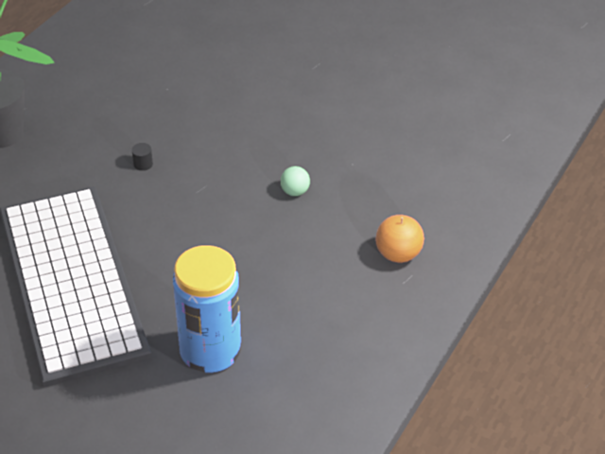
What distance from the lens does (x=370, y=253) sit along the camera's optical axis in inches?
58.97

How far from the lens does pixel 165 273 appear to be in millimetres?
1468

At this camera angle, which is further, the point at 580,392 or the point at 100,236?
the point at 580,392

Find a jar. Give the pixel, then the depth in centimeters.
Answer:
(207, 308), 127.0 centimeters

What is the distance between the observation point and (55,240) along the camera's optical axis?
58.35 inches

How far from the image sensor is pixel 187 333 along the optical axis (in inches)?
51.68

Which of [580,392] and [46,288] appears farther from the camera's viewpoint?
[580,392]

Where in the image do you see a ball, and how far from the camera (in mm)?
(295, 181), 1541 mm

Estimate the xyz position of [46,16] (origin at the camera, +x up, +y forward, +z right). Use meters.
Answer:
(0.602, 3.280, -0.731)

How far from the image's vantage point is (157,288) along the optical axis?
4.759ft

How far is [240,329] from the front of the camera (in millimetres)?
1407

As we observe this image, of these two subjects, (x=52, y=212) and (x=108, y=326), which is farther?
(x=52, y=212)

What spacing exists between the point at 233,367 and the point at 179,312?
0.114 meters

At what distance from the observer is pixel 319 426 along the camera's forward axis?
51.66 inches

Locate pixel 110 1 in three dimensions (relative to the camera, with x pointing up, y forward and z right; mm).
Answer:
(369, 1875, -315)

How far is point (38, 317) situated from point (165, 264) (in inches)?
7.06

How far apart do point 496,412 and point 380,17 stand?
0.924 m

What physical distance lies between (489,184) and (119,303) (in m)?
0.538

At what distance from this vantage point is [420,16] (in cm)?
186.0
